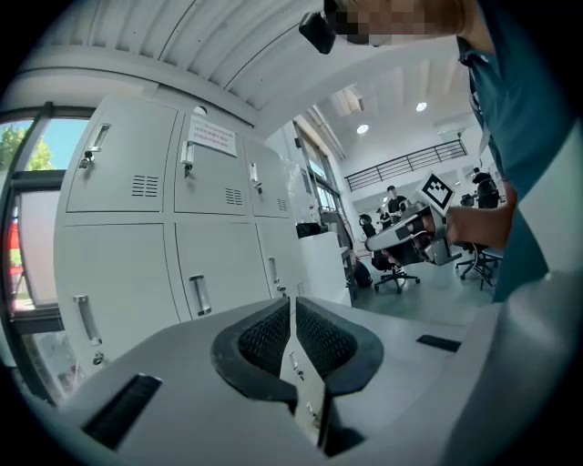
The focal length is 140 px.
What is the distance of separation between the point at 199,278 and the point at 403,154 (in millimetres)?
7405

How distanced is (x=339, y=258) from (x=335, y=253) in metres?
0.092

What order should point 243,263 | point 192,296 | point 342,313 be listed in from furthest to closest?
point 243,263
point 192,296
point 342,313

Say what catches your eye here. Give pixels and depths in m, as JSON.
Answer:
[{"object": "lockers", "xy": [196, 260], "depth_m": 0.335}]

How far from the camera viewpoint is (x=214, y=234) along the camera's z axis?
40.2 centimetres

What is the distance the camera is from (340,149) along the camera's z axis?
5864mm

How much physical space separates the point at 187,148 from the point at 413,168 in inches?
290.31

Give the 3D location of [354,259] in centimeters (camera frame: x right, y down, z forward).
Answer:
(117.6, 55.4, 239.1)

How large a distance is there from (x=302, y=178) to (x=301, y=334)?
1.367m

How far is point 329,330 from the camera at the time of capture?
66mm

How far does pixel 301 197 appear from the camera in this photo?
1.108 meters

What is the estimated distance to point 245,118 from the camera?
1316 mm

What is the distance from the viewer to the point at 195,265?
0.330 m

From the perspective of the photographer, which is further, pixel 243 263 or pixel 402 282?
pixel 402 282

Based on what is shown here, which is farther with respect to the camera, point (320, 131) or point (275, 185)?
point (320, 131)

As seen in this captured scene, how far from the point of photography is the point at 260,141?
1543 mm

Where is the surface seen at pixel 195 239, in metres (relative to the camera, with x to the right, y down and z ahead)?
(-0.276, 0.028, 0.347)

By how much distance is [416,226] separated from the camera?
7.43 inches
